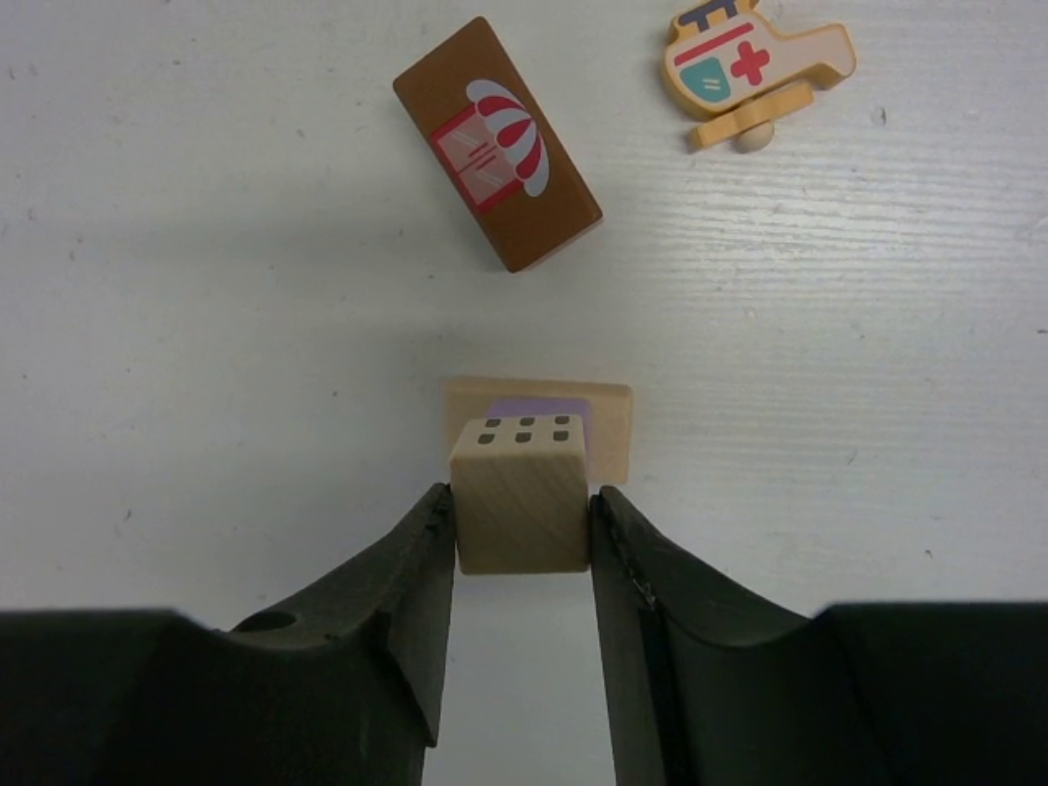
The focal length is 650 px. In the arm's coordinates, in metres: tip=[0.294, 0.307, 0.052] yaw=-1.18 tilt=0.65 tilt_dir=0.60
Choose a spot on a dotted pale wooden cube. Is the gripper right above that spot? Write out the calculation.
Dotted pale wooden cube: at (518, 467)
Where the gripper would land: (523, 498)
Offset right in the picture ≈ 0.000 m
Offset up in the picture ≈ 0.011 m
Picture right, in the arm's axes = (cos(yaw), sin(yaw)) = (cos(-1.18), sin(-1.18)) = (0.381, -0.925)
Picture up, in the arm's axes = (-sin(yaw), cos(yaw)) = (0.925, 0.381)
Move = offset right × picture right + offset up × picture up = 0.000 × (0.381, -0.925) + 0.011 × (0.925, 0.381) = (0.010, 0.004) m
New position = tip + move = (0.294, 0.307) + (0.010, 0.004) = (0.304, 0.311) m
Distance to move = √(0.010² + 0.004²) = 0.011 m
Lined up (within 0.02 m)? 0.011 < 0.02, so yes
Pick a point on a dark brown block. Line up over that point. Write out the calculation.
Dark brown block: at (464, 94)
Where the gripper would land: (523, 498)
Offset right in the picture ≈ -0.020 m
Offset up in the picture ≈ 0.096 m
Picture right, in the arm's axes = (cos(yaw), sin(yaw)) = (cos(-1.18), sin(-1.18)) = (0.381, -0.925)
Picture up, in the arm's axes = (-sin(yaw), cos(yaw)) = (0.925, 0.381)
Move = offset right × picture right + offset up × picture up = -0.020 × (0.381, -0.925) + 0.096 × (0.925, 0.381) = (0.081, 0.055) m
New position = tip + move = (0.294, 0.307) + (0.081, 0.055) = (0.375, 0.362) m
Distance to move = √(0.081² + 0.055²) = 0.098 m
Already lined up (within 0.02 m)? 0.098 ≥ 0.02, so no
